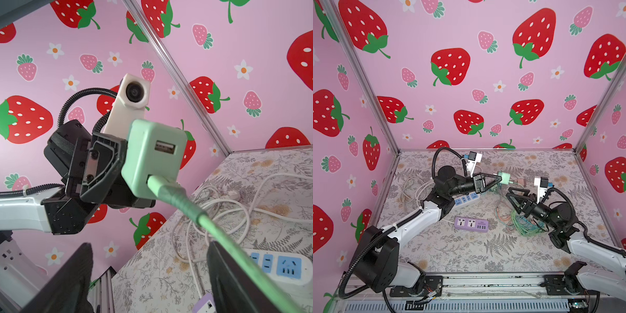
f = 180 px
Check whether the mint green plug at (152, 154) sits less than 2 cm away from the jaw tips.
Answer:
no
